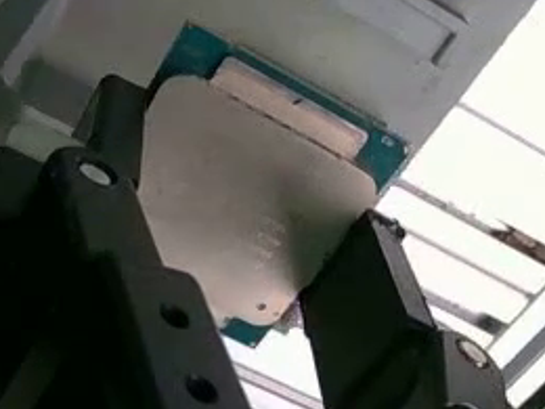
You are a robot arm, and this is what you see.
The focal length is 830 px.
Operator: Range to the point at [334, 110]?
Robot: 14.4 centimeters
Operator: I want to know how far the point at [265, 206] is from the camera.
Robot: 14.8 centimeters
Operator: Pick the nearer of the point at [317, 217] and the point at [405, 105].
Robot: the point at [317, 217]
